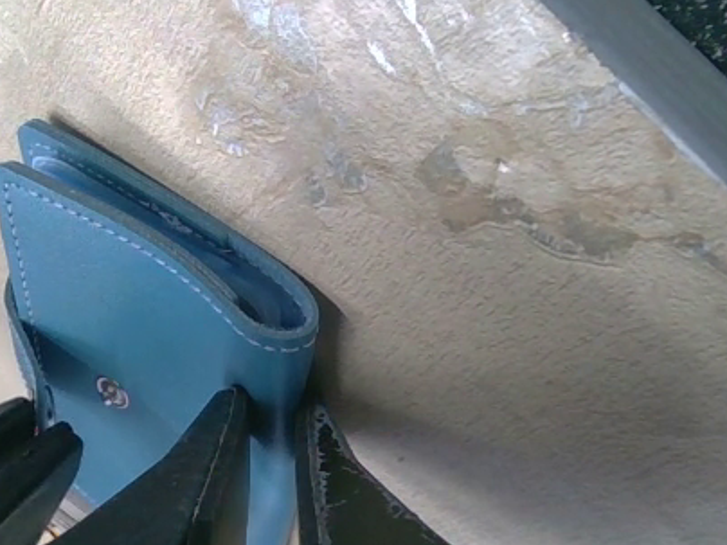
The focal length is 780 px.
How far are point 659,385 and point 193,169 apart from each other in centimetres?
8.4

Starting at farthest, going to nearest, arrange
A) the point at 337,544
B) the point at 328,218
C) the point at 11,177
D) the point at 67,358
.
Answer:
the point at 67,358 > the point at 11,177 > the point at 328,218 > the point at 337,544

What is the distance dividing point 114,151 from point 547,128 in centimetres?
9.4

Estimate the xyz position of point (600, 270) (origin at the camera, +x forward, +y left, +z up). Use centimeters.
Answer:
(9.5, -2.8, 0.0)

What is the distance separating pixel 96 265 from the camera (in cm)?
14.5

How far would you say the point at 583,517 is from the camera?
0.388ft

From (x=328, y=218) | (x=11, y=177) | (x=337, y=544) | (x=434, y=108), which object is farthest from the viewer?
(x=11, y=177)

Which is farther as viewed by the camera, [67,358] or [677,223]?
[67,358]

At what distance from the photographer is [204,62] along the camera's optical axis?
0.397 feet

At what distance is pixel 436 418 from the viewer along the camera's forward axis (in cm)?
12.9

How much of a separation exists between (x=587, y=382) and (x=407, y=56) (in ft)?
0.160

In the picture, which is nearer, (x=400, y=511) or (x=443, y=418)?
(x=400, y=511)

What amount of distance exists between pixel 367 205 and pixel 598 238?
35 millimetres

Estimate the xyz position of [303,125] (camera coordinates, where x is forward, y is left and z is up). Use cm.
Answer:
(11.4, 0.9, 2.2)

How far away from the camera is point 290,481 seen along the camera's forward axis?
96mm

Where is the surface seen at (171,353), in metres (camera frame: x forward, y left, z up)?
(0.146, 0.037, -0.016)

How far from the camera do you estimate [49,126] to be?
15.5 centimetres

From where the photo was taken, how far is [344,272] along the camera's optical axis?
125mm

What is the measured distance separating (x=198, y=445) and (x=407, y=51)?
61 millimetres

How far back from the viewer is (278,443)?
13.5 centimetres

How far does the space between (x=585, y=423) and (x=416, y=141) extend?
4.5 centimetres

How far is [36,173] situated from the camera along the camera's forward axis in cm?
14.5

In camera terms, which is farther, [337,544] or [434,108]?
[434,108]
